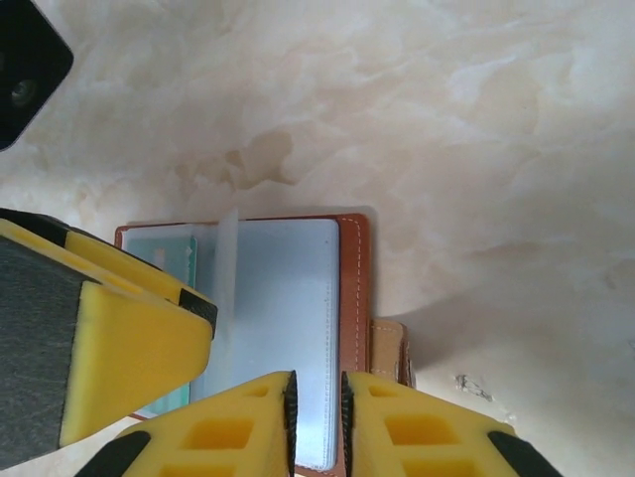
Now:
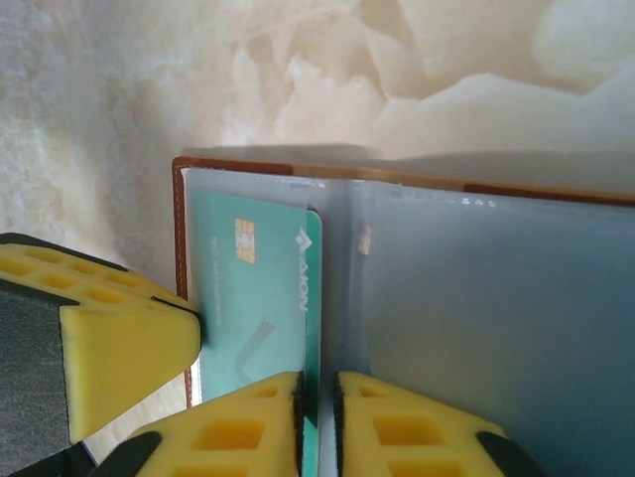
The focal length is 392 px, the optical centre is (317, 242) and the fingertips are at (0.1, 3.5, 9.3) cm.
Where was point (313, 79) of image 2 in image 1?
[206, 183]
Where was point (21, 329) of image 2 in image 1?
[34, 300]
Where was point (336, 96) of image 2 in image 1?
[216, 190]
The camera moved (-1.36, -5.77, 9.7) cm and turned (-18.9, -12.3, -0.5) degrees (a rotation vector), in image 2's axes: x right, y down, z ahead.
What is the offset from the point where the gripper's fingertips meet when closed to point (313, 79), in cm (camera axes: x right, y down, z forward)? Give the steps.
Same point in image 1: (206, 183)
Lens distortion: small
With the camera's turn undone = (206, 183) rotated by (18.9, 12.3, 0.5) degrees = (288, 43)
Disparity in y = 43 - 79 = -36 px
Pixels from centre = 43 - 242 = -199 px
Depth = (focal length * move down - pixels from centre * move ahead) / disparity = (392 * (-5.77) - (-199) * 9.7) / (-36) = (-2261.84 - (-1930.3)) / (-36) = -331.54 / (-36) = 9.2 cm
Right of the camera = (x - centre x) * depth / focal length = (313 - 317) * 9.2 / 392 = -0.1 cm
Down from the camera = (y - centre y) * depth / focal length = (79 - 242) * 9.2 / 392 = -3.8 cm
From the fingertips = (right, down, depth) - fingertips = (-0.1, -3.8, 9.2) - (0.1, 3.5, 9.3) = (-0.2, -7.3, -0.1) cm
Between the fingers? no
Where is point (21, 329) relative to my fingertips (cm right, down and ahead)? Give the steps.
Same point in image 1: (34, 300)
Lens distortion: small
With the camera's turn undone = (34, 300) rotated by (18.9, 12.3, 0.5) degrees = (145, 168)
Disparity in y = 168 - 329 = -161 px
Pixels from centre = 168 - 242 = -74 px
Depth = (focal length * move down - pixels from centre * move ahead) / disparity = (392 * (-5.77) - (-74) * 9.7) / (-161) = (-2261.84 - (-717.8)) / (-161) = -1544.04 / (-161) = 9.6 cm
Right of the camera = (x - centre x) * depth / focal length = (21 - 317) * 9.6 / 392 = -7.2 cm
Down from the camera = (y - centre y) * depth / focal length = (329 - 242) * 9.6 / 392 = 2.1 cm
From the fingertips = (right, down, depth) - fingertips = (-7.2, 2.1, 9.6) - (0.1, 3.5, 9.3) = (-7.3, -1.4, 0.3) cm
Between the fingers? no
